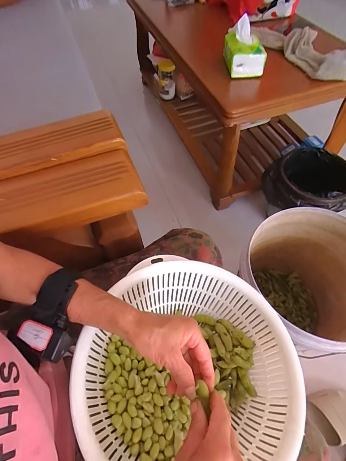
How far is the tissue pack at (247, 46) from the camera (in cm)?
70.4
